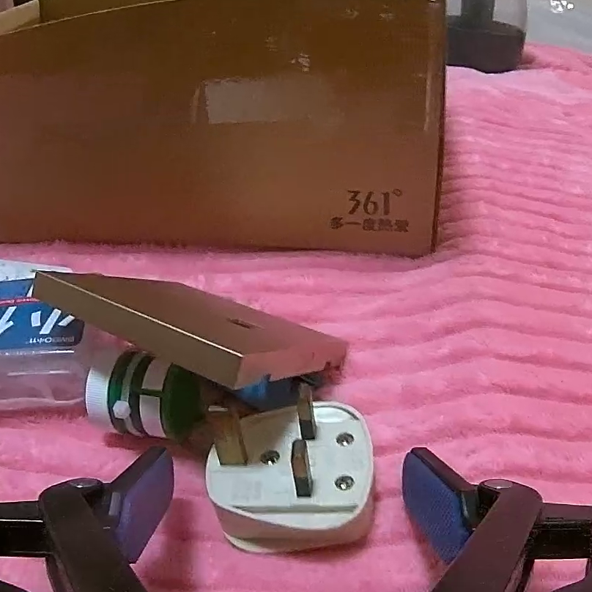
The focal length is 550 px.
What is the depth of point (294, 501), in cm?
14.7
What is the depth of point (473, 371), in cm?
19.7
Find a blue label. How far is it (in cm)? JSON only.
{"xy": [4, 344], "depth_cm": 18.3}
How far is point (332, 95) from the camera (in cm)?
21.3
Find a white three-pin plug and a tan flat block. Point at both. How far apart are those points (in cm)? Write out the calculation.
White three-pin plug: pixel (293, 480), depth ≈ 15.3 cm
Tan flat block: pixel (194, 330), depth ≈ 15.1 cm
Offset in the image plane ≈ 5.1 cm
Depth offset = 15.3 - 15.1 = 0.2 cm
Straight-line distance = sqrt(offset in the image plane^2 + depth offset^2) = sqrt(5.1^2 + 0.2^2) = 5.1 cm
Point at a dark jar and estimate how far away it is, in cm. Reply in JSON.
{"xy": [483, 15], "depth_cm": 52.9}
